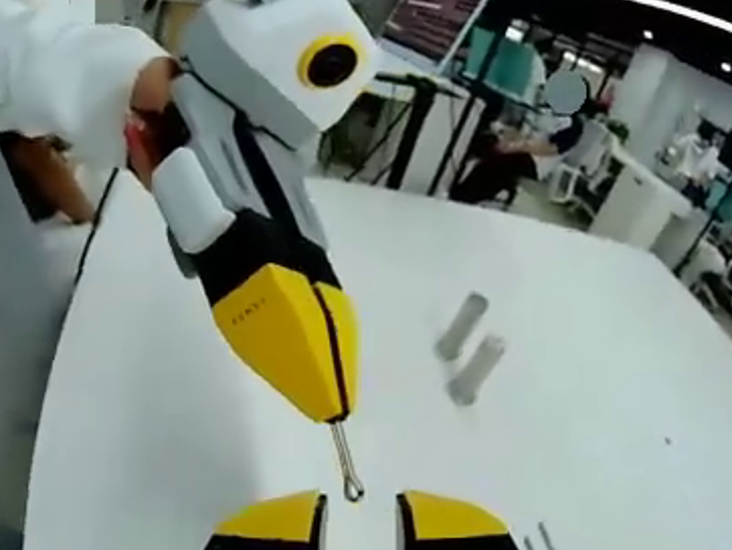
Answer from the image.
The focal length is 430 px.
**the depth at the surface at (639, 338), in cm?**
Maybe 55.0 centimetres.

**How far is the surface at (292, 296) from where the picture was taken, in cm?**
12.0 centimetres.

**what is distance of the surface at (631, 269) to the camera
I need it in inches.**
30.7 inches.

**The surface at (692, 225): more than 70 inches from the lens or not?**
yes

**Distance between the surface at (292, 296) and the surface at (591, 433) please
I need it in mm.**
roughly 365 millimetres

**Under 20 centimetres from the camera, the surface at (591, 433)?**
no

